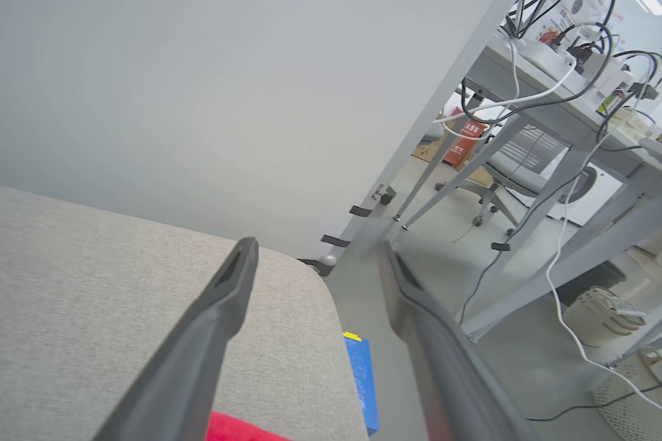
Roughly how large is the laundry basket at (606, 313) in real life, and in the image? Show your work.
True span ≈ 25.8 cm
Endpoints: (578, 337), (624, 300)
Span in the image = √((624 - 578)² + (337 - 300)²) = 59 px
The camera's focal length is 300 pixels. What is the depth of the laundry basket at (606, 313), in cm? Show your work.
Distance from the camera = focal length · true span / span in the image = 300 · 25.8 / 59 = 131.2 cm
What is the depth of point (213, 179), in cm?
55.6
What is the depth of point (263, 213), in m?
0.611
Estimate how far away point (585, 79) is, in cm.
56.5
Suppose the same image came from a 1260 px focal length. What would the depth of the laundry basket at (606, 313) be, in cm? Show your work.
Distance from the camera = focal length · true span / span in the image = 1260 · 25.8 / 59 = 551.0 cm
